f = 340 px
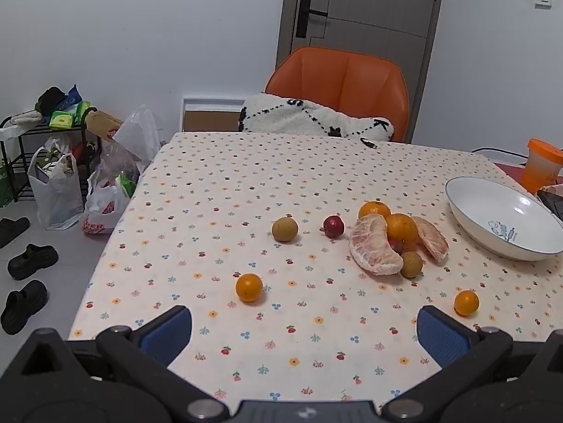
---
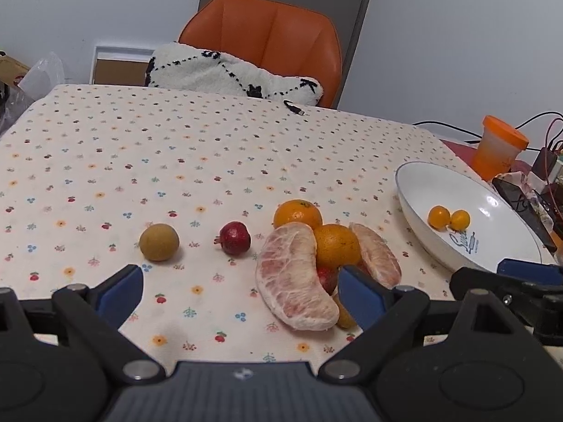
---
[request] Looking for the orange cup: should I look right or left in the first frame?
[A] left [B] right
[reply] B
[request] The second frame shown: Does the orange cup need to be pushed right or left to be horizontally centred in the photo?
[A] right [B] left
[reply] B
